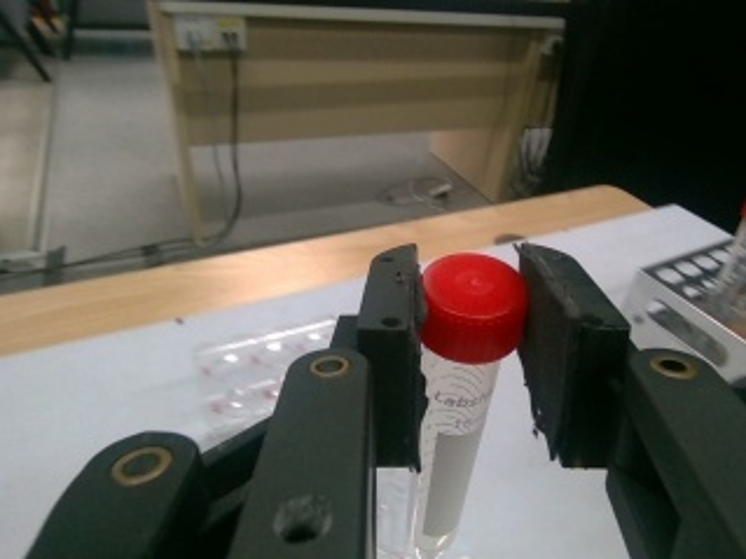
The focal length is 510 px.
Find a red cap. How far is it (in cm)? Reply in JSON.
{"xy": [473, 286], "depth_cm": 10.1}
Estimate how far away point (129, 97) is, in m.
2.616
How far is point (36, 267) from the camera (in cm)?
143.2
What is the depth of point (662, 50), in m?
1.217
